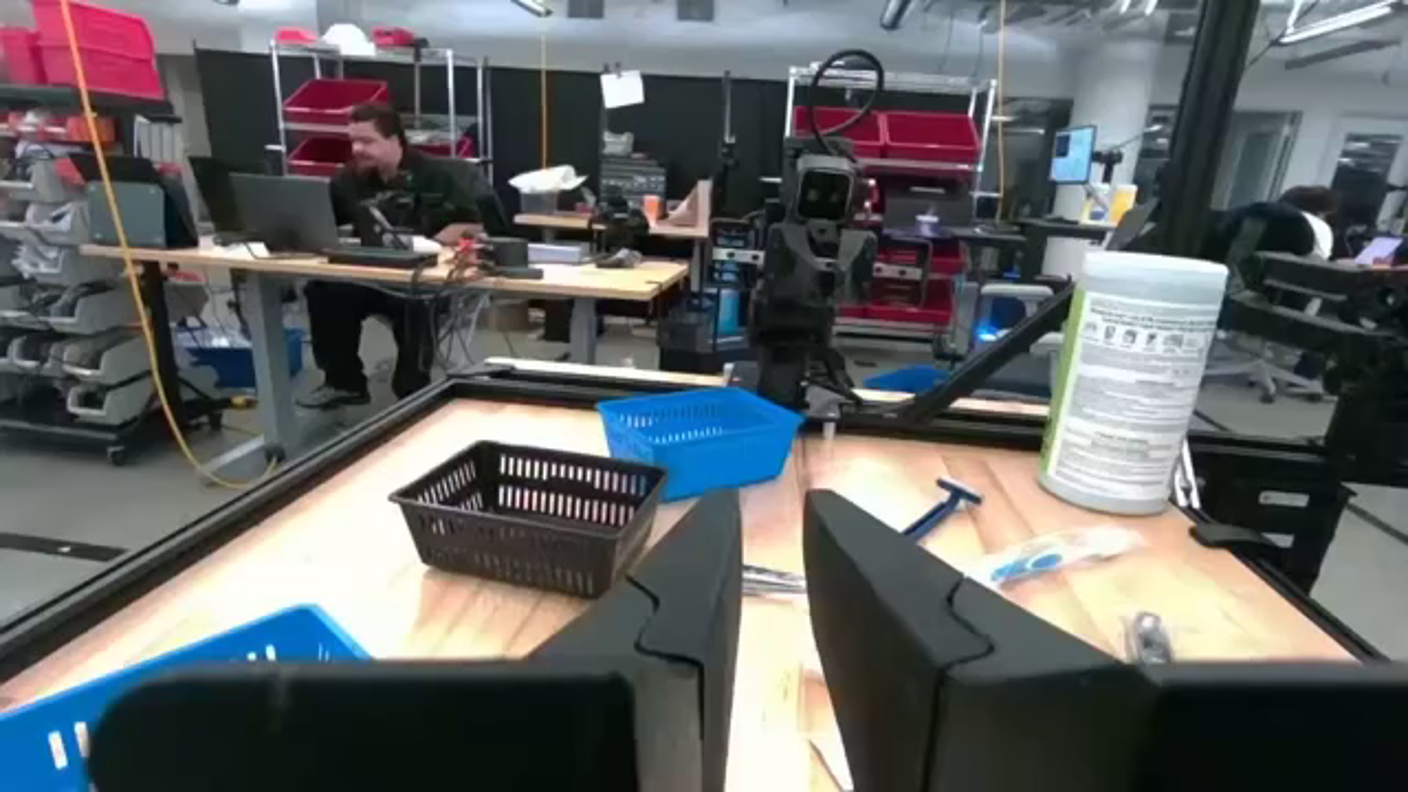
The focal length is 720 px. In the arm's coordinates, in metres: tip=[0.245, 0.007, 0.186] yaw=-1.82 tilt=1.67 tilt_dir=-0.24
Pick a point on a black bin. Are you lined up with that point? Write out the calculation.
Black bin: at (579, 504)
Going straight down, the gripper lands: below the image
Gap right in the image ≈ -0.093 m
Gap up in the image ≈ 0.390 m
Image right, in the arm's axes = (cos(yaw), sin(yaw)) = (cos(-1.82), sin(-1.82)) = (-0.247, -0.969)
Image up, in the arm's axes = (-sin(yaw), cos(yaw)) = (0.969, -0.247)
Move = gap right × image right + gap up × image up = -0.093 × (-0.247, -0.969) + 0.390 × (0.969, -0.247) = (0.401, -0.006) m
Goal = tip + move = (0.245, 0.007) + (0.401, -0.006) = (0.646, 0.001) m
Length of the move = √(0.401² + (-0.006)²) = 0.401 m
Lined up (within 0.02 m)? 0.401 ≥ 0.02, so no
